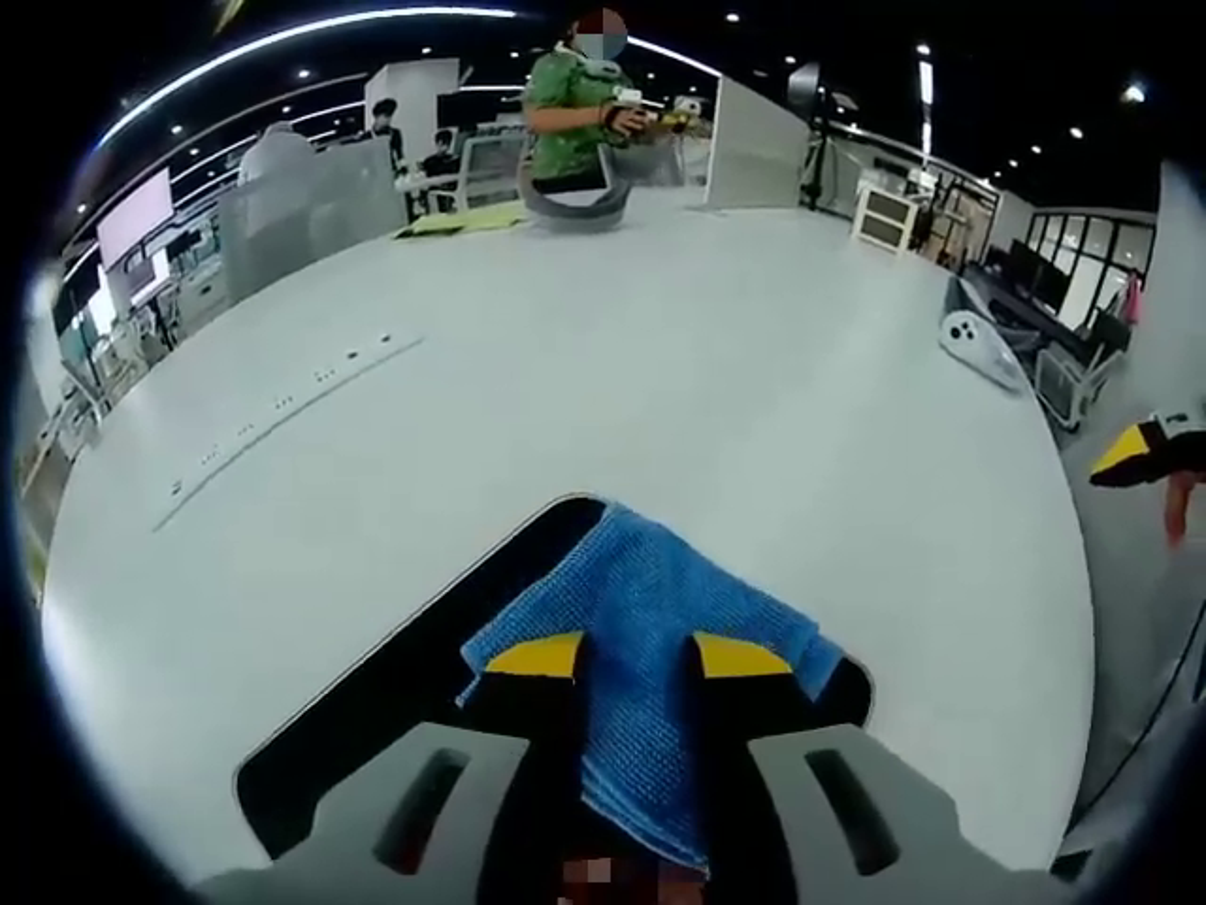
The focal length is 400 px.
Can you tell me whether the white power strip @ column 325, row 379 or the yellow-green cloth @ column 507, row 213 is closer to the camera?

the white power strip

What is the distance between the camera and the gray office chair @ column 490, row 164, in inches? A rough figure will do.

79 in

